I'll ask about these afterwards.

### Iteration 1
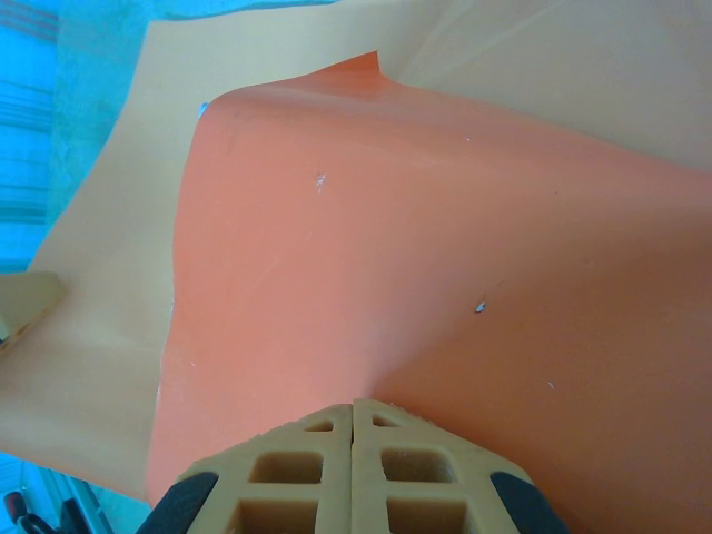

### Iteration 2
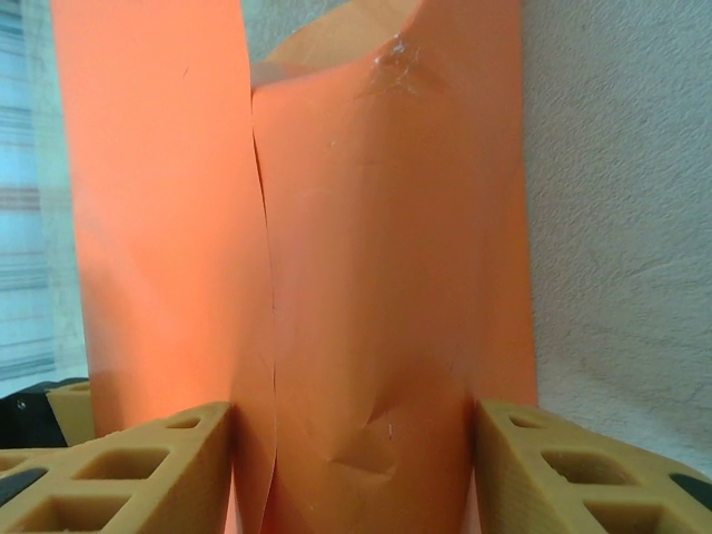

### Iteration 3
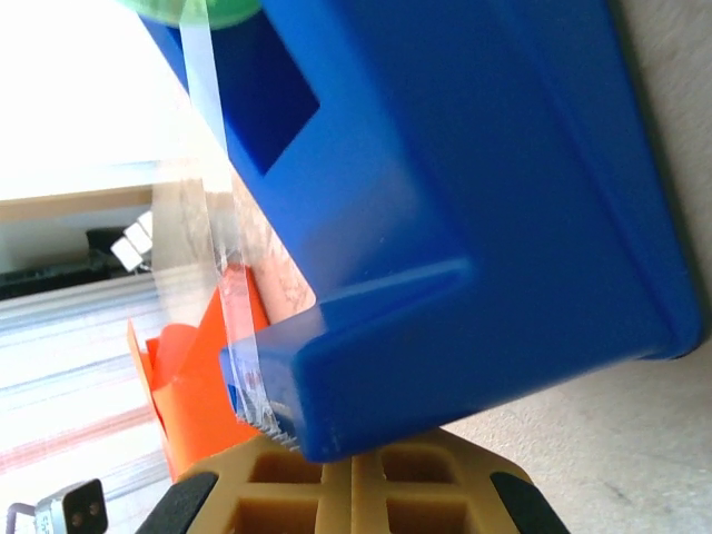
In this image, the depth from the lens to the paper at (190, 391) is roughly 9.2 in.
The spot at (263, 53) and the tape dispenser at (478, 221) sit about 2.2 in from each other.
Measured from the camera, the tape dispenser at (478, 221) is 2.1 in away.
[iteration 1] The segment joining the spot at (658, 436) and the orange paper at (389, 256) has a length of 2.2 in.
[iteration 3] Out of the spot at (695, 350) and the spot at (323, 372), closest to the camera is the spot at (323, 372).
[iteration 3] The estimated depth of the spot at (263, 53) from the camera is 3.3 in.
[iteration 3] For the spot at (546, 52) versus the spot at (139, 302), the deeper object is the spot at (139, 302).
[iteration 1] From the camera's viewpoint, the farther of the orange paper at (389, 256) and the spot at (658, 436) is the orange paper at (389, 256).
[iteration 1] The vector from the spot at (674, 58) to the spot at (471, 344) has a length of 3.7 in.
